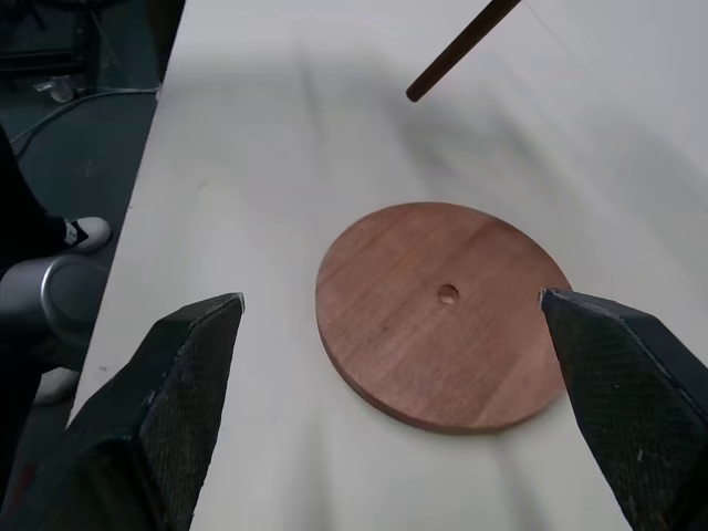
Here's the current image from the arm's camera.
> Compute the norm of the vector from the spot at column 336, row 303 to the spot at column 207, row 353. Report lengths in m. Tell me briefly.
Straight line: 0.148 meters.
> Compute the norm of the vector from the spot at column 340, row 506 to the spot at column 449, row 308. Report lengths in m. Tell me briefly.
Straight line: 0.106 meters.
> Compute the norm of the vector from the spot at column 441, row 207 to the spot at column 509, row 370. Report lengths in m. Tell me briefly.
Straight line: 0.109 meters.
